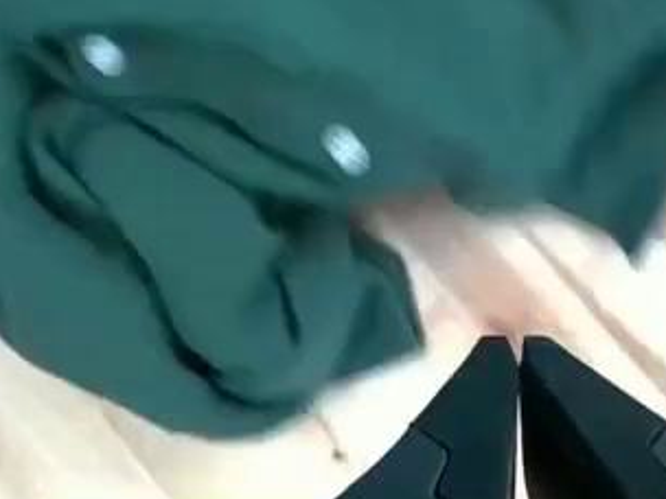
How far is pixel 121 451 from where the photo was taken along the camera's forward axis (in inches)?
15.02

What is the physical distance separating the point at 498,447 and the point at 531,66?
0.241 metres

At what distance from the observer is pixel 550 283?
311 millimetres

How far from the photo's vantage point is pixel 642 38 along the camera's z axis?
10.67 inches

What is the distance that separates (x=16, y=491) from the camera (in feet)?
1.318

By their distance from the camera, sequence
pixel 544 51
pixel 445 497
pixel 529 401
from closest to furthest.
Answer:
pixel 445 497 < pixel 529 401 < pixel 544 51

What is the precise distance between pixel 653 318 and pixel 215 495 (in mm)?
228

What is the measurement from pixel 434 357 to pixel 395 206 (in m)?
0.074

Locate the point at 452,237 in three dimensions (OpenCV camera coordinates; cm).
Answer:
(5.6, -0.6, 32.7)

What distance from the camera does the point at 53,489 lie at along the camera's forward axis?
0.394m

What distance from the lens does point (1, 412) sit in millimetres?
406

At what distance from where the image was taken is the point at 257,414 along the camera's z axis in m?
0.321

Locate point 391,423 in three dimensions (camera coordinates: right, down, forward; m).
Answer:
(0.028, 0.082, 0.335)

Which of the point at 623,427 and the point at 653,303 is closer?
the point at 623,427

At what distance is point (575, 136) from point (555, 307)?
78mm

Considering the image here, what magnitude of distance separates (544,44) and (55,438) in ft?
1.026

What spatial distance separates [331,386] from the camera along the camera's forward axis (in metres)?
0.340

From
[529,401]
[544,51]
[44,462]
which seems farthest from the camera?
[44,462]

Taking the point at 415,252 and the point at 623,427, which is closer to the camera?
the point at 623,427

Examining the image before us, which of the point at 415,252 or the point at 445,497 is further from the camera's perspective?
the point at 415,252

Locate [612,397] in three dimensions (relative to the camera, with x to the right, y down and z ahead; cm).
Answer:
(3.1, 1.7, 7.6)

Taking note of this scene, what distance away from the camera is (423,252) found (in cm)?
33.1

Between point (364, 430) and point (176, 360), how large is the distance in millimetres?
93
